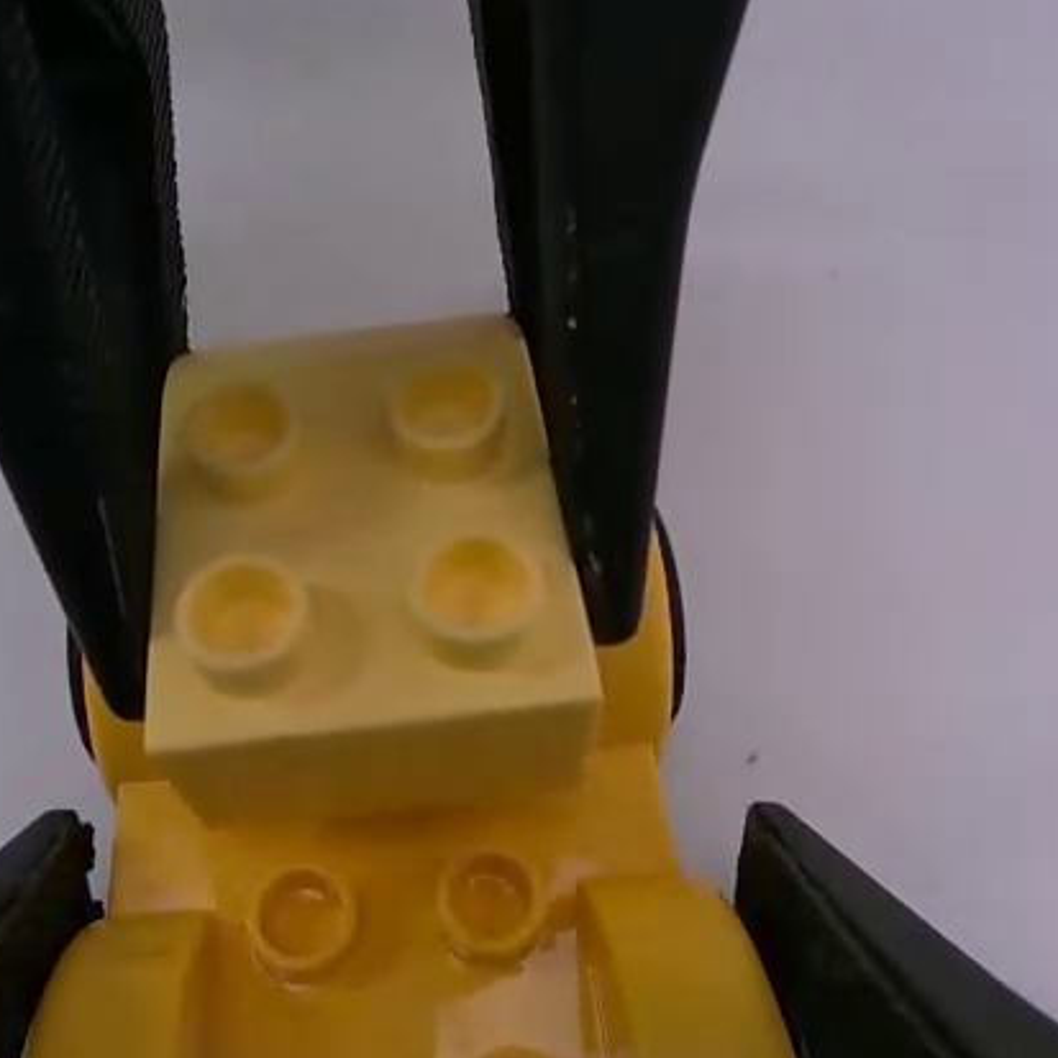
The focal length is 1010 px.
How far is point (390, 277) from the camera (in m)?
0.17
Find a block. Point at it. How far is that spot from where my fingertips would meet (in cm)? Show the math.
Where the fingertips would meet: pixel (422, 869), depth ~ 9.5 cm
Block: pixel (375, 649), depth ~ 7.3 cm
Forward = object depth - fingertip depth = 7.3 - 9.5 = -2.2 cm
Right of the fingertips ~ -0.4 cm
Down from the fingertips ~ -2.4 cm
Distance = sqrt(forward**2 + right**2 + down**2) = sqrt((-2.2)**2 + (-0.4)**2 + (-2.4)**2) = 3.3 cm
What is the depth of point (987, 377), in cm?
14.8
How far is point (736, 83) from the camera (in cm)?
19.6
